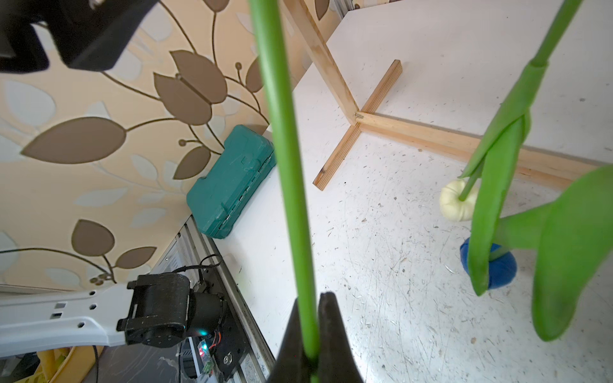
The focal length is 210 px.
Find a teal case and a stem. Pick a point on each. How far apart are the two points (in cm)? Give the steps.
Teal case: pixel (220, 193), depth ≈ 48.8 cm
Stem: pixel (563, 15), depth ≈ 8.9 cm
Difference in the image plane ≈ 32.2 cm
Depth difference = 48.8 − 8.9 = 39.9 cm
Distance = √(difference in the image plane² + depth difference²) = √(32.2² + 39.9²) = 51.3 cm
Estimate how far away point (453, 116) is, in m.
0.319
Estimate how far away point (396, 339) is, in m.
0.247
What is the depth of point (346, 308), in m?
0.290
